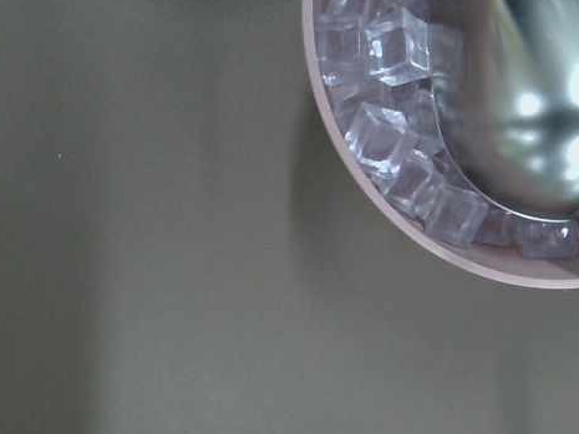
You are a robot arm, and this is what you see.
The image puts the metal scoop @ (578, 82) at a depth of 208 mm.
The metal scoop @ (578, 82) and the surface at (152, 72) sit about 194 mm from each other.
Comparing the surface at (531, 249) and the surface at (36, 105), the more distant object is the surface at (36, 105).
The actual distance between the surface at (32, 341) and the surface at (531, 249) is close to 241 mm.
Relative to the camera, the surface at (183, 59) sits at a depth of 292 mm.
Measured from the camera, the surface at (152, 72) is 291 mm away.
